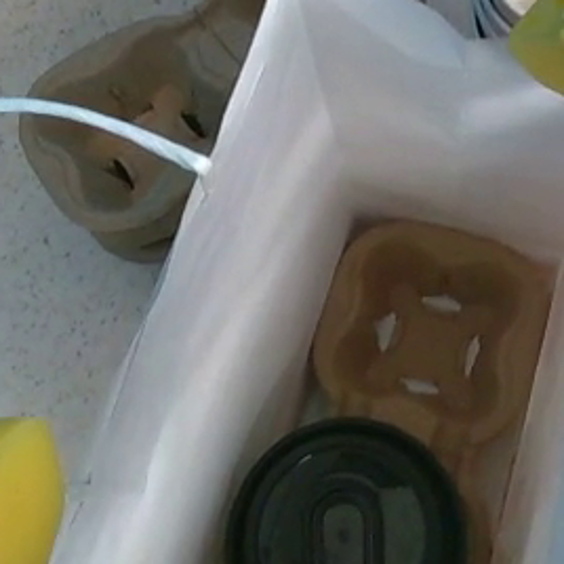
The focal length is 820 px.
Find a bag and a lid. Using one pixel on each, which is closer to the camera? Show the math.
Bag: at (249, 249), depth ≈ 26.3 cm
Lid: at (341, 539), depth ≈ 29.2 cm
Compare the depths: 26.3 < 29.2
Closer to the camera: bag
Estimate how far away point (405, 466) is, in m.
0.30
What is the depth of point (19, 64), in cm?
52.9
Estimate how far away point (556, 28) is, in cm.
16.3
